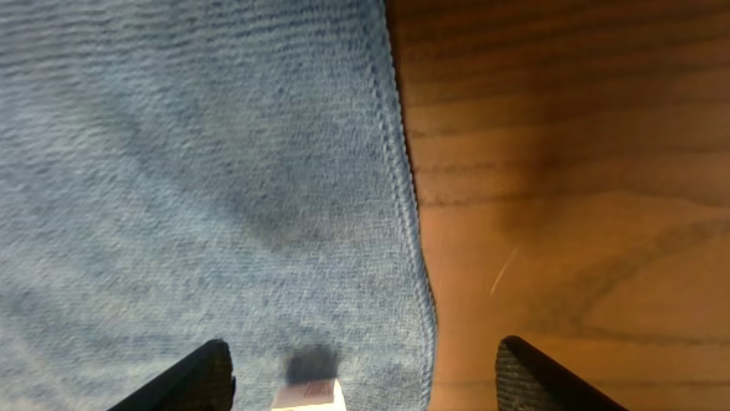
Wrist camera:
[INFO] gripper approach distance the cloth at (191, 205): 2.9 cm
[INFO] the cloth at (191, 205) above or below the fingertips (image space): Above
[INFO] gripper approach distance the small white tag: 3.4 cm
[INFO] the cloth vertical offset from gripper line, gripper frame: Up by 3.0 cm
